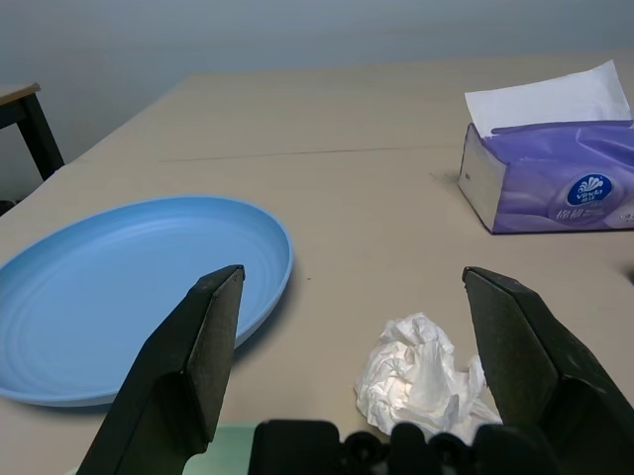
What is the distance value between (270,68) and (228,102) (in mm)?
752

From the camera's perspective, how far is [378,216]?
0.326 meters

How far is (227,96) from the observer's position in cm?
76.6

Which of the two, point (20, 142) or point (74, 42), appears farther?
point (20, 142)

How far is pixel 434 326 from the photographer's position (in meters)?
0.180

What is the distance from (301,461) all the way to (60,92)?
1.767 meters

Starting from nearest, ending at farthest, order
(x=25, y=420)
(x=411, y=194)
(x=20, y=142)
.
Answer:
(x=25, y=420), (x=411, y=194), (x=20, y=142)

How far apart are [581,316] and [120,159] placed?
496 mm

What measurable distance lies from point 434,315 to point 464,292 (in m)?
0.030

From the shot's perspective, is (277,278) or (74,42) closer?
(277,278)

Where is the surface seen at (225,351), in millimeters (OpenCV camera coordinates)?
(-24, 30, 101)

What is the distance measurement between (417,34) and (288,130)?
102.0 cm

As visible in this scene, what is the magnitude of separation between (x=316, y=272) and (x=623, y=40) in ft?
5.388

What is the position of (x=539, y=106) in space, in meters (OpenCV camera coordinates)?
(0.170, -0.100, 0.296)

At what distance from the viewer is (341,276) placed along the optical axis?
259mm

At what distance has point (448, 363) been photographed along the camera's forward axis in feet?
0.558

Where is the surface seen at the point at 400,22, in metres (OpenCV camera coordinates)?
(0.283, -0.726, 1.306)

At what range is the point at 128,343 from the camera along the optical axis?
0.217 meters

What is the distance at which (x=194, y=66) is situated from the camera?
1.387 metres

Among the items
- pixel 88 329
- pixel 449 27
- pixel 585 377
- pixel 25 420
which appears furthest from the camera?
pixel 449 27

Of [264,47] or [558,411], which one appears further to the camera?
[264,47]

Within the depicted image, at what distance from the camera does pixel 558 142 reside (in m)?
0.280

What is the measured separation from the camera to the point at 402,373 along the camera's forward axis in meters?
0.166
